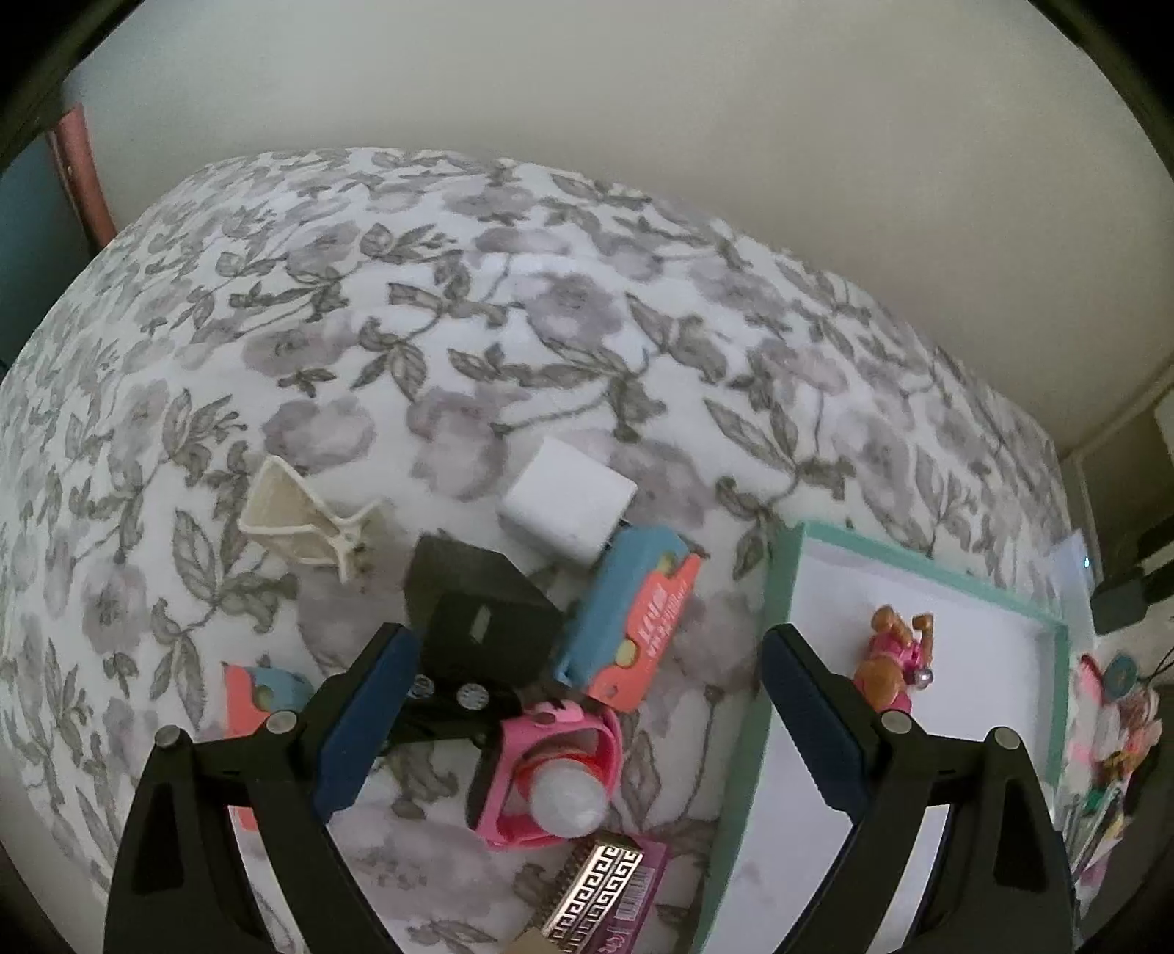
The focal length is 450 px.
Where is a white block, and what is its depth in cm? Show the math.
Location: (569, 501)
Edges: (519, 476), (614, 530)
Span in the image = √((614 - 519)² + (530 - 476)²) = 109 px
True span ≈ 4.3 cm
Depth = focal length × true span / span in the image = 450 × 4.3 / 109 = 17.8 cm
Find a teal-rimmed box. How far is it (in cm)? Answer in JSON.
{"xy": [719, 866], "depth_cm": 12.8}
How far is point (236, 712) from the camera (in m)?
0.12
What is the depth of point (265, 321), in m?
0.23
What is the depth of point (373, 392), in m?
0.21
